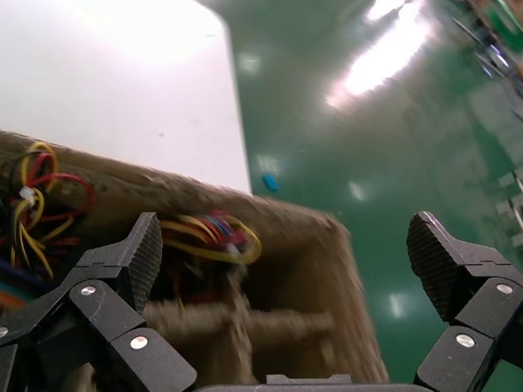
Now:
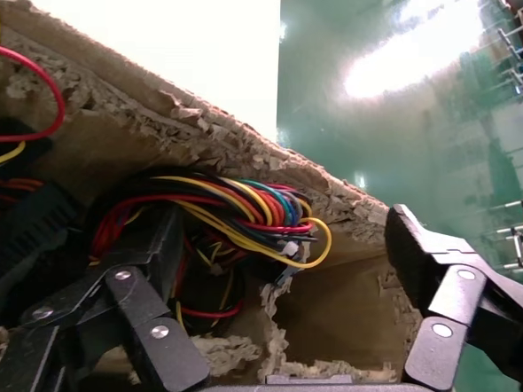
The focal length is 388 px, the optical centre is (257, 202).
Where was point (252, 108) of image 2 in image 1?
[222, 152]
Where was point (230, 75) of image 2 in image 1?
[199, 130]
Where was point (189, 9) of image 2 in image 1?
[155, 85]
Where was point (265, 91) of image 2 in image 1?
[231, 135]
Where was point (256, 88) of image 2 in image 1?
[223, 134]
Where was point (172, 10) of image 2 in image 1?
[142, 89]
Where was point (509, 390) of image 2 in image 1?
out of view
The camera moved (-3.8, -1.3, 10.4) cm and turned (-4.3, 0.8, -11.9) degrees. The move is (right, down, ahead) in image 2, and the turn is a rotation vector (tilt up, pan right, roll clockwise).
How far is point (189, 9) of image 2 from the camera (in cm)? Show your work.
In image 1: (155, 85)
Lens distortion: small
With the camera's turn undone = (155, 85) rotated by (4.3, -0.8, 11.9) degrees = (177, 32)
Parallax in y = 32 - 9 = 23 px
Pixels from centre = 32 - 202 = -170 px
Depth = (focal length * move down - pixels from centre * move ahead) / parallax = (388 * (-1.3) - (-170) * 10.4) / 23 = (-504.4 - (-1768)) / 23 = 1263.6 / 23 = 54.9 cm
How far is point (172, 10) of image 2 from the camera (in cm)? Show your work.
In image 1: (142, 89)
Lens distortion: small
With the camera's turn undone = (142, 89) rotated by (4.3, -0.8, 11.9) degrees = (163, 34)
Parallax in y = 34 - 10 = 24 px
Pixels from centre = 34 - 202 = -168 px
Depth = (focal length * move down - pixels from centre * move ahead) / parallax = (388 * (-1.3) - (-168) * 10.4) / 24 = (-504.4 - (-1747.2)) / 24 = 1242.8 / 24 = 51.8 cm
